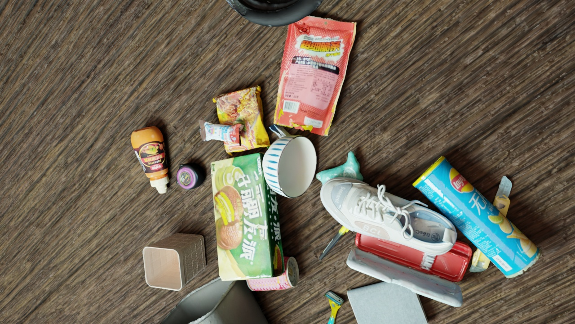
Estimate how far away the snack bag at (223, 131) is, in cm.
80.9
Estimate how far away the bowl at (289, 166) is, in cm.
77.6
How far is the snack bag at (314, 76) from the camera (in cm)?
75.3
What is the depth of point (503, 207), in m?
0.707
